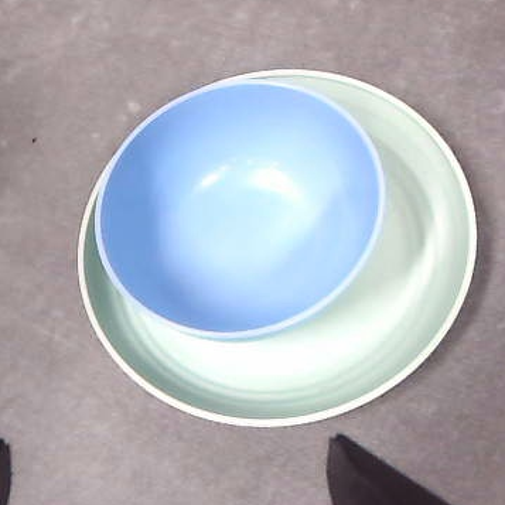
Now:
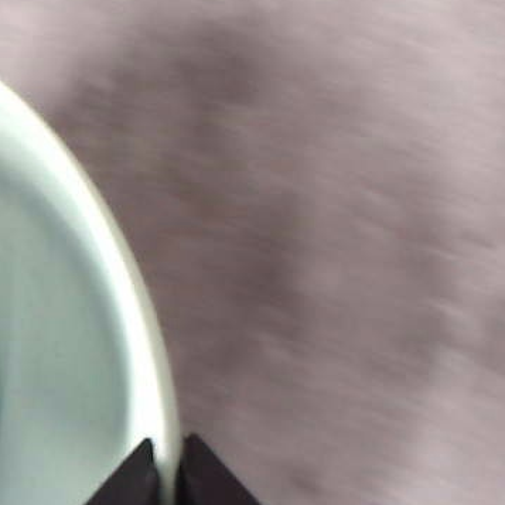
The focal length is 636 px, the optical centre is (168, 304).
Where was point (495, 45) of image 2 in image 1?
[464, 56]
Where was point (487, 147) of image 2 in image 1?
[449, 99]
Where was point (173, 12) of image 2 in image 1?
out of view
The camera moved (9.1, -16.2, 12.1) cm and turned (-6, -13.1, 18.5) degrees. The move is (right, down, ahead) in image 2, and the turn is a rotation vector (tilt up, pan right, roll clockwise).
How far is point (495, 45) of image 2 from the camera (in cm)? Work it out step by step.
Same point in image 1: (464, 56)
Lens distortion: small
Corrected for the turn = (464, 56) rotated by (6, 13.1, -18.5) degrees = (556, -190)
Shift in y = -190 - 45 = -235 px
Pixels from centre = -190 - 304 = -494 px
Depth = (focal length * move down - pixels from centre * move ahead) / shift = (636 * (-16.2) - (-494) * 12.1) / (-235) = (-10303.2 - (-5977.4)) / (-235) = -4325.8 / (-235) = 18.4 cm
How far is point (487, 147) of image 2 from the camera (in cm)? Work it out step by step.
Same point in image 1: (449, 99)
Lens distortion: small
Corrected for the turn = (449, 99) rotated by (6, 13.1, -18.5) degrees = (552, -131)
Shift in y = -131 - 147 = -278 px
Pixels from centre = -131 - 304 = -435 px
Depth = (focal length * move down - pixels from centre * move ahead) / shift = (636 * (-16.2) - (-435) * 12.1) / (-278) = (-10303.2 - (-5263.5)) / (-278) = -5039.7 / (-278) = 18.1 cm
